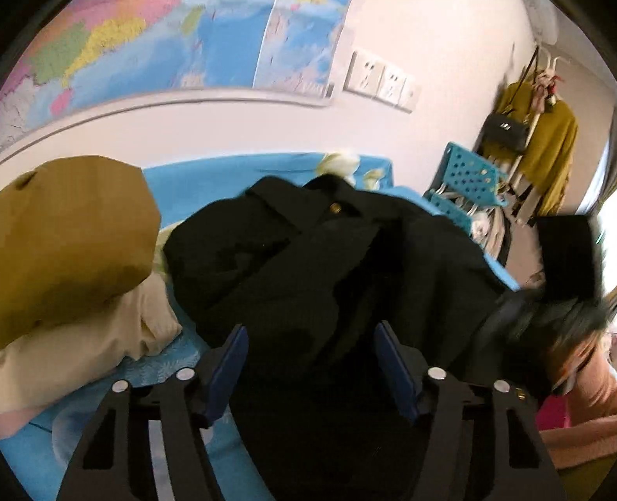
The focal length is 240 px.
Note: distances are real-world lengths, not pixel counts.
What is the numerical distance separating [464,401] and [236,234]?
0.751 feet

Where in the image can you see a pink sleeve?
(591,411)

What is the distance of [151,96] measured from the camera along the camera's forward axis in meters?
0.201

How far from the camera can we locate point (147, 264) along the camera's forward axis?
144 millimetres

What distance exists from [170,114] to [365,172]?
428 mm

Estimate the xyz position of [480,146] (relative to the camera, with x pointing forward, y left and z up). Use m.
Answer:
(0.867, -0.847, 0.531)

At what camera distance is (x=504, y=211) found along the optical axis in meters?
0.929

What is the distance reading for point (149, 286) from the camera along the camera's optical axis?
160mm

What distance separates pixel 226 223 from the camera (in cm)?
24.7

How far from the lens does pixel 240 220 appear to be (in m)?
0.255

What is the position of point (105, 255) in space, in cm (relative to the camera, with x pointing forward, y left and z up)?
(11.2, 13.1, -0.1)

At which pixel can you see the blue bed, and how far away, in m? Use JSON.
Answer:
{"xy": [216, 181], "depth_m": 0.320}

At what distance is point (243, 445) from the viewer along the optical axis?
11.6 centimetres

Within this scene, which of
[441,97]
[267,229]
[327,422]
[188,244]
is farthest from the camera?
[441,97]

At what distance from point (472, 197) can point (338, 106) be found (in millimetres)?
638

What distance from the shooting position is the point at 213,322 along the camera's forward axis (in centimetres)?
15.0

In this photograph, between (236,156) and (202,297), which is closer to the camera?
(202,297)

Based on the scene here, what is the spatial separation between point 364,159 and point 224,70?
0.359 m

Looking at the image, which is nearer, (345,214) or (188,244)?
(188,244)
